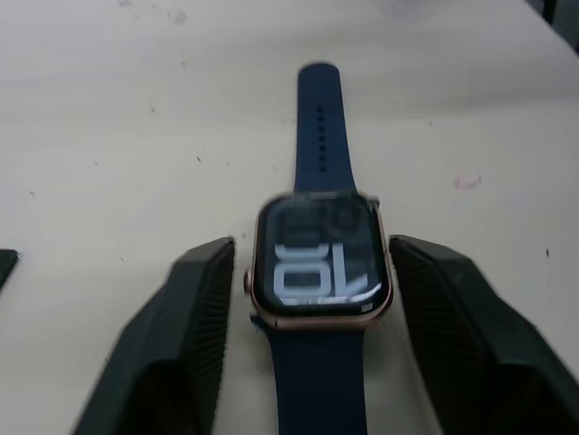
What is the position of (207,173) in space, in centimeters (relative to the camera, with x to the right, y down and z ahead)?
(-3.5, -1.8, 15.4)

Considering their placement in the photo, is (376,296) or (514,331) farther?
(376,296)

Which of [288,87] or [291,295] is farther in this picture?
[288,87]

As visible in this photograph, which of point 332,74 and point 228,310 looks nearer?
point 228,310

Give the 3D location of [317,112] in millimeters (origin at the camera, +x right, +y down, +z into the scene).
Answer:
(12, -46, 163)

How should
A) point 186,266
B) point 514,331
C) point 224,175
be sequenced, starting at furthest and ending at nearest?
1. point 224,175
2. point 186,266
3. point 514,331

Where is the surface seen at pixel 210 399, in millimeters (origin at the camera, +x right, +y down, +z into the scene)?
(-16, 36, 74)

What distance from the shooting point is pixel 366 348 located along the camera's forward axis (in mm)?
104

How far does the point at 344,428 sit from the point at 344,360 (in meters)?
0.015

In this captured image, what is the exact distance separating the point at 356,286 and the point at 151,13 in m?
0.259

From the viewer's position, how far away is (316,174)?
0.433 feet

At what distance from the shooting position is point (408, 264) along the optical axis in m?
0.093

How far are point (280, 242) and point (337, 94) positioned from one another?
10.1cm

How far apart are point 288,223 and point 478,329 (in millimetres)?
53

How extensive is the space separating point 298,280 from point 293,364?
22mm

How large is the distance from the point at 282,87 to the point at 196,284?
14.1 cm

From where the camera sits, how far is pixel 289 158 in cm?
15.6

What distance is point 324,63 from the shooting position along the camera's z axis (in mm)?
193

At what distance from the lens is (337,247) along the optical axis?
9.6 centimetres

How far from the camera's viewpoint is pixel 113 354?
6.1 cm

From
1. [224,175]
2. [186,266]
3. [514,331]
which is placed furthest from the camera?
[224,175]

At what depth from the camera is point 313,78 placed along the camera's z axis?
0.604 ft

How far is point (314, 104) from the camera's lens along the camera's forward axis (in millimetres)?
167
